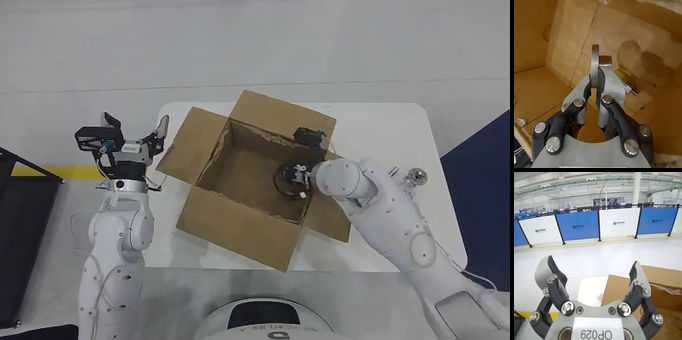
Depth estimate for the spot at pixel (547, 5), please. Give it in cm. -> 22.2 centimetres
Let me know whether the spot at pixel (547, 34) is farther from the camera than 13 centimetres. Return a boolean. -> true
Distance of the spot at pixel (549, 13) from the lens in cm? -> 23.8 centimetres
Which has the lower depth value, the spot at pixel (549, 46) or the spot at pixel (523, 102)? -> the spot at pixel (523, 102)
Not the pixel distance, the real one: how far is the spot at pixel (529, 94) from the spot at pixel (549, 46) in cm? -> 14.6 centimetres
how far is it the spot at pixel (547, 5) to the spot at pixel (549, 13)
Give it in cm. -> 1.9 centimetres
